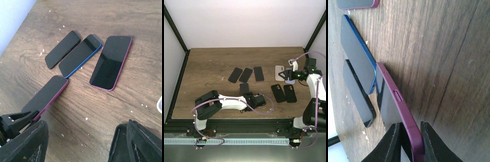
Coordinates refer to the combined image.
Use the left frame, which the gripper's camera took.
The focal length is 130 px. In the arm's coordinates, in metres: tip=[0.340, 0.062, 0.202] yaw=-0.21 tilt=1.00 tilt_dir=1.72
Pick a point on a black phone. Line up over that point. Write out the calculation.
Black phone: at (62, 49)
Where the gripper would land: (136, 139)
Error right in the image ≈ -0.195 m
Error up in the image ≈ 0.281 m
Image right, in the arm's axes = (cos(yaw), sin(yaw)) = (cos(-0.21), sin(-0.21)) = (0.978, -0.208)
Image up, in the arm's axes = (-sin(yaw), cos(yaw)) = (0.208, 0.978)
Move = error right * image right + error up * image up = -0.195 * (0.978, -0.208) + 0.281 * (0.208, 0.978) = (-0.132, 0.315) m
Goal = tip + move = (0.340, 0.062) + (-0.132, 0.315) = (0.208, 0.377) m
Length of the move = sqrt((-0.132)^2 + 0.315^2) = 0.342 m
Lined up to begin with (within 0.02 m)? 0.342 >= 0.02, so no
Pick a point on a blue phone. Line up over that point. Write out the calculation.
Blue phone: at (80, 54)
Where the gripper would land: (136, 139)
Error right in the image ≈ -0.122 m
Error up in the image ≈ 0.234 m
Image right, in the arm's axes = (cos(yaw), sin(yaw)) = (cos(-0.21), sin(-0.21)) = (0.978, -0.208)
Image up, in the arm's axes = (-sin(yaw), cos(yaw)) = (0.208, 0.978)
Move = error right * image right + error up * image up = -0.122 * (0.978, -0.208) + 0.234 * (0.208, 0.978) = (-0.071, 0.254) m
Goal = tip + move = (0.340, 0.062) + (-0.071, 0.254) = (0.269, 0.316) m
Length of the move = sqrt((-0.071)^2 + 0.254^2) = 0.264 m
Lined up to begin with (within 0.02 m)? 0.264 >= 0.02, so no
